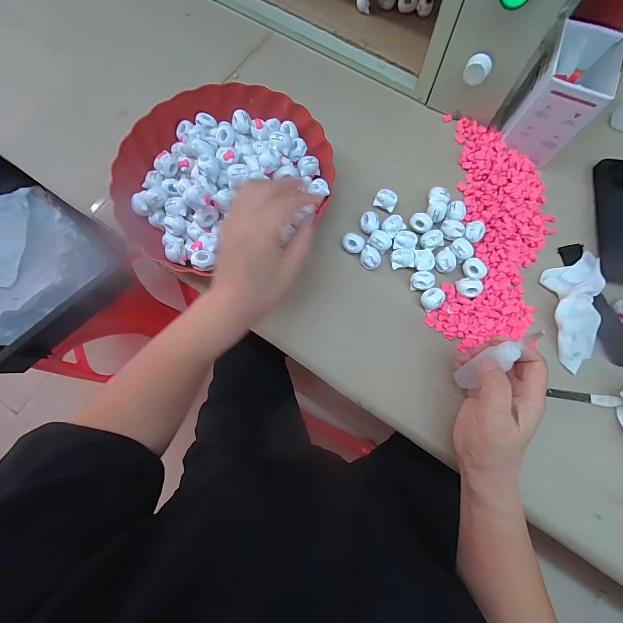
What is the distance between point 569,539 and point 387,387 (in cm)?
21.6

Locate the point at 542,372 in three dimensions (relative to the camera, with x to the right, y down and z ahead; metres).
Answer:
(0.190, 0.050, 0.247)

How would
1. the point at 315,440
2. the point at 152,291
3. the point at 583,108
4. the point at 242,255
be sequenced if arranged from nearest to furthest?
the point at 242,255 < the point at 583,108 < the point at 152,291 < the point at 315,440

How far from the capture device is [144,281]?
0.70 m

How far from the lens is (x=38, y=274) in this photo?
2.260ft

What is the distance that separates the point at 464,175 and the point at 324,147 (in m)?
0.18

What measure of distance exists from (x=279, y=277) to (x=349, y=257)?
0.460 feet

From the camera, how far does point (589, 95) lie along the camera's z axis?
0.964 feet

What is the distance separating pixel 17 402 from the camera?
109.1 cm

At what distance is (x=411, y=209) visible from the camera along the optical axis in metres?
0.38

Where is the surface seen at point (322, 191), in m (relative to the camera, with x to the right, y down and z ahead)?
(0.011, -0.128, 0.321)

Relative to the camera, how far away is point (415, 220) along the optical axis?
35.3cm

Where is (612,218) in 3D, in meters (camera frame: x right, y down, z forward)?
(0.362, -0.112, 0.361)

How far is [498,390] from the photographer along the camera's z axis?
23.3 centimetres

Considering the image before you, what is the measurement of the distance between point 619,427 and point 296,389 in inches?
30.42

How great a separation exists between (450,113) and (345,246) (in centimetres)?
24.7

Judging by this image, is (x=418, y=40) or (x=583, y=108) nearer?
(x=583, y=108)

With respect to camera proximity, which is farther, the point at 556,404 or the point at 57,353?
the point at 57,353

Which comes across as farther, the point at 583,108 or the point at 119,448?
the point at 583,108

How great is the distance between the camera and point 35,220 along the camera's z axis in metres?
0.68

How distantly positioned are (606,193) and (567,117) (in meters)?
0.12

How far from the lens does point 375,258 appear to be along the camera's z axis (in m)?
0.34

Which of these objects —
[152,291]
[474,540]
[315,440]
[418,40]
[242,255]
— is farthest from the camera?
[315,440]
